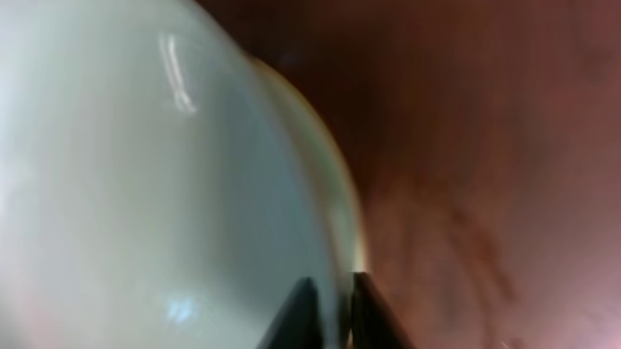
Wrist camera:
Estimate how far the surface at 436,105 lies from the surface at 490,309 in the physical scene. 0.083 m.
Estimate how far the surface at 397,231 lies from the surface at 481,268 in the physical scene. 0.036 m.
Estimate how far the surface at 602,334 lies from the surface at 26,281 in the physical scene. 0.205 m.
